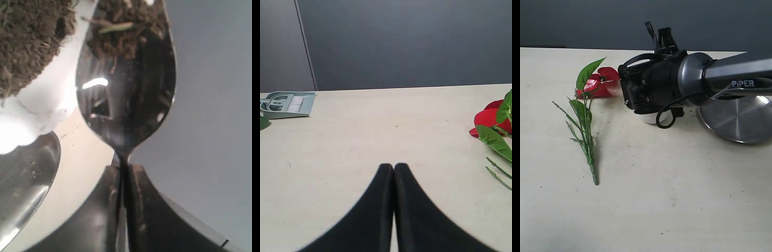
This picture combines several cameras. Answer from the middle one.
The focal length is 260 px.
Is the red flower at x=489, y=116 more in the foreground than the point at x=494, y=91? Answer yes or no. yes
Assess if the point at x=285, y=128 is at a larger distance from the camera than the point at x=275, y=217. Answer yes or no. yes
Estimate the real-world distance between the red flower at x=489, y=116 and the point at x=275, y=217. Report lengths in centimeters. 37.3 centimeters
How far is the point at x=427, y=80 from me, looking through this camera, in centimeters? 97.4 centimeters
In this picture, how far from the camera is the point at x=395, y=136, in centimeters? 48.9 centimeters
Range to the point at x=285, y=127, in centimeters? 54.9 centimeters
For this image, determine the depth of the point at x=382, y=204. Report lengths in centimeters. 8.3 centimeters
